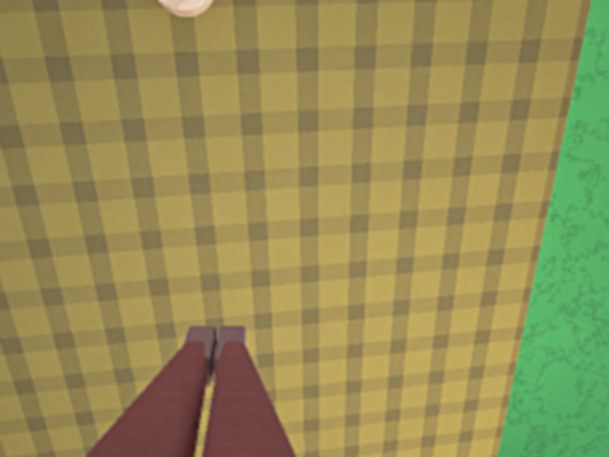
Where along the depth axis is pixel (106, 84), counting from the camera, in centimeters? roughly 27cm
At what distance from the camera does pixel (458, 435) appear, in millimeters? roughly 451mm
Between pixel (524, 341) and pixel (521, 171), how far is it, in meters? roughly 1.50m
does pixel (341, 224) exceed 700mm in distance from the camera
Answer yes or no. no
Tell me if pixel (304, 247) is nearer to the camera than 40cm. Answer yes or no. yes
